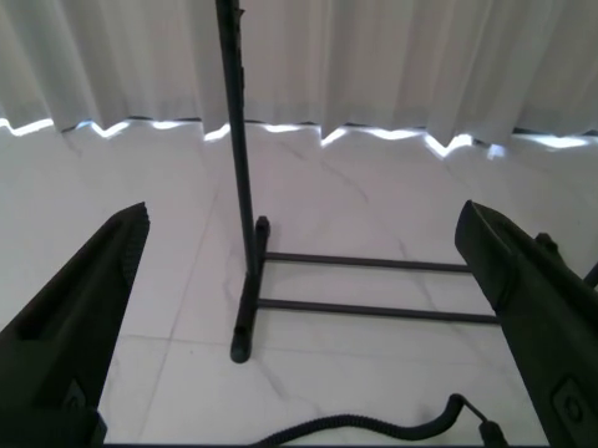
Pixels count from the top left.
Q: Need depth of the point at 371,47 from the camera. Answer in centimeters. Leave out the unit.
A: 126.1
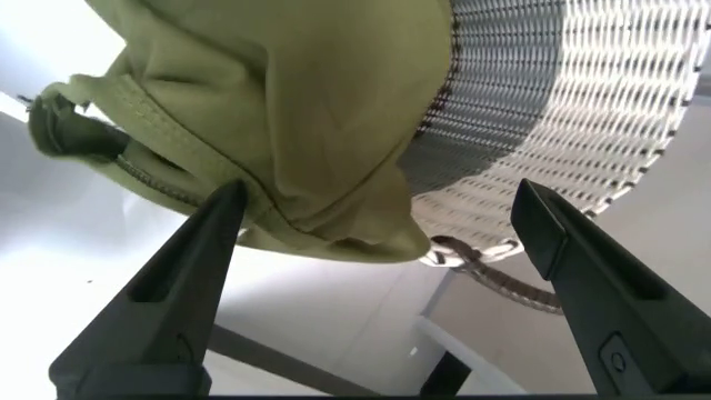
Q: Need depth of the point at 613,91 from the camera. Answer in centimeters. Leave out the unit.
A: 42.5
